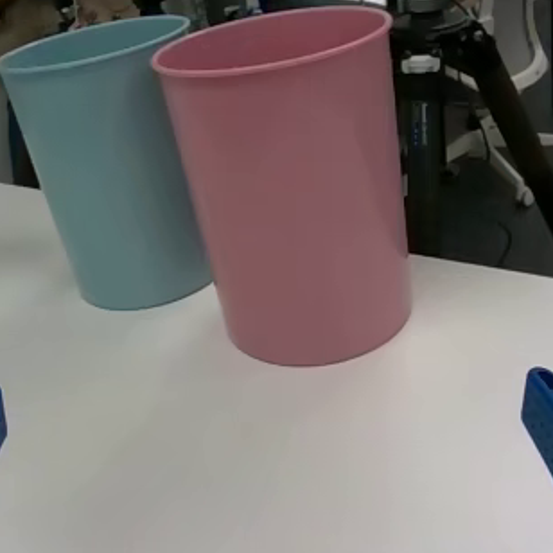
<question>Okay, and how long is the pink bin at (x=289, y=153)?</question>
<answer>10.4 inches.</answer>
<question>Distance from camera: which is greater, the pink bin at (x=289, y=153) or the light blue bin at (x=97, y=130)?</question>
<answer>The light blue bin is more distant.</answer>
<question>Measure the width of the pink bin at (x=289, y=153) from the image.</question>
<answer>Around 5.4 inches across.</answer>
